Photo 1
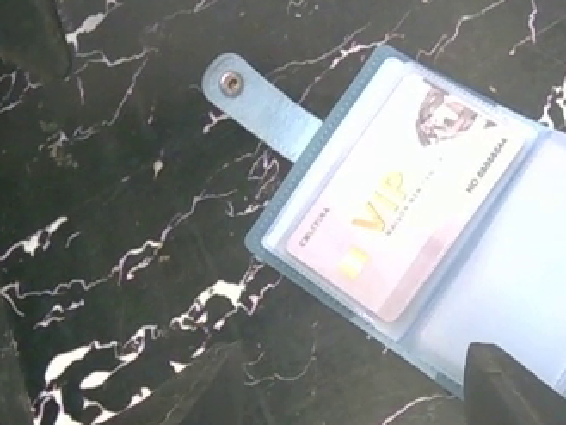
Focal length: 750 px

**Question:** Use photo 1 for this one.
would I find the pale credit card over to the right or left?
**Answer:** right

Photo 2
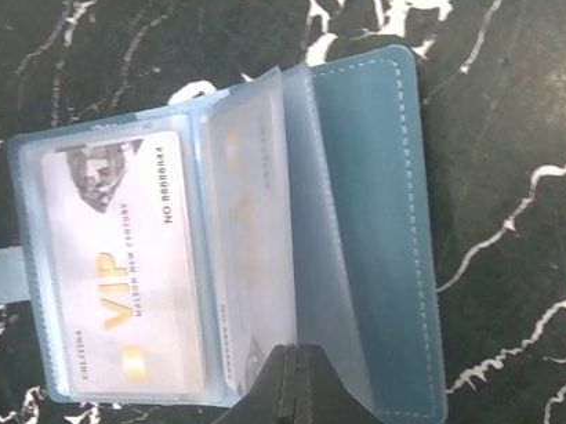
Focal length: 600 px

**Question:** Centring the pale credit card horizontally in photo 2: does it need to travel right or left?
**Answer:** right

